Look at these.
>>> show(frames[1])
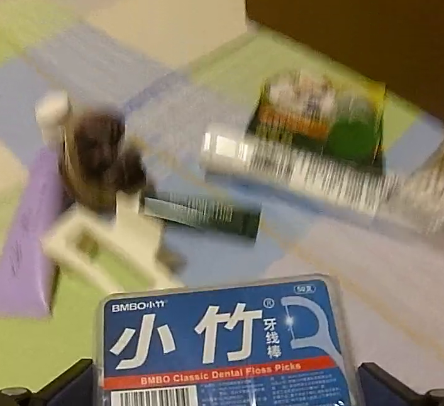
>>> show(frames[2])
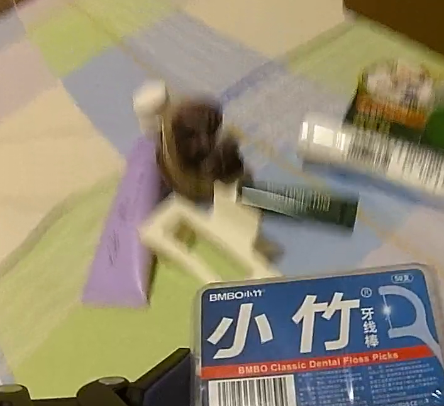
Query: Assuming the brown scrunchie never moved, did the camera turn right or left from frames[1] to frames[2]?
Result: left
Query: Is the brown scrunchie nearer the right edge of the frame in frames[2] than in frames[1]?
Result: yes
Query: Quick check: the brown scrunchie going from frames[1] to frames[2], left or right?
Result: right
